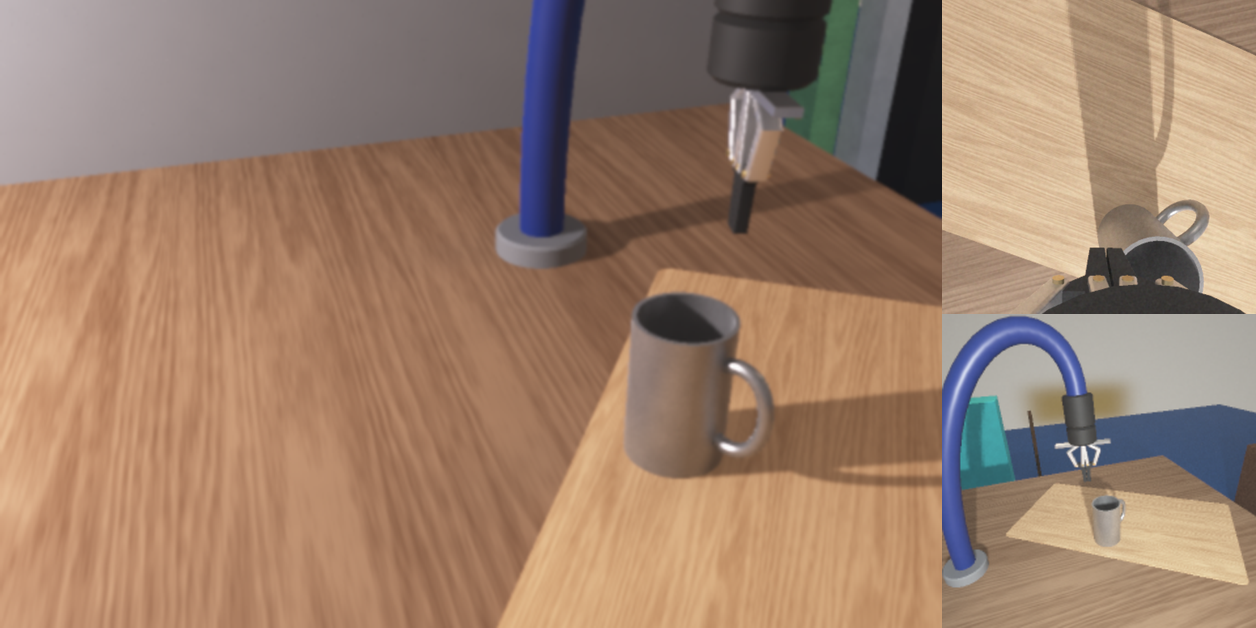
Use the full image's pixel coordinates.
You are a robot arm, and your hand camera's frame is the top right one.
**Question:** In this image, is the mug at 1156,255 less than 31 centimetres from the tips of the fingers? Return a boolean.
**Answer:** true

